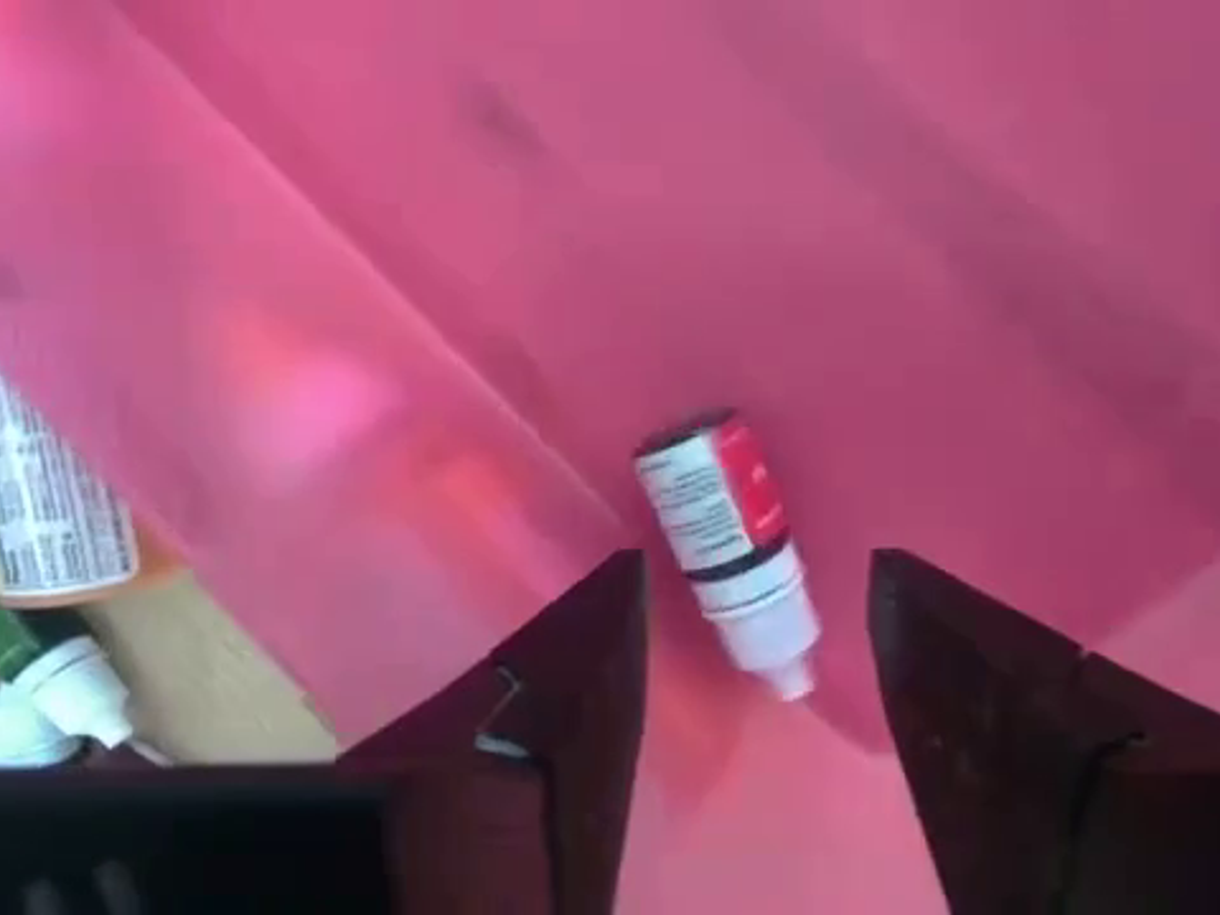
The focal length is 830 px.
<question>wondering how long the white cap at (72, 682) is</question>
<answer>A ruler laid along the white cap at (72, 682) would read about 2.6 centimeters.</answer>
